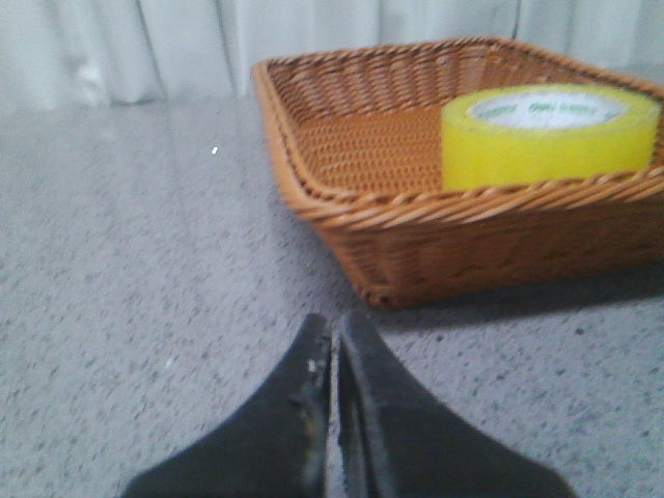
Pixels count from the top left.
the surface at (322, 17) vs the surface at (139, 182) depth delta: 19.1 centimetres
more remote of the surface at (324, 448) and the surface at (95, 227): The surface at (95, 227)
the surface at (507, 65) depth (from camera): 44.9 centimetres
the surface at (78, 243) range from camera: 30.7 centimetres
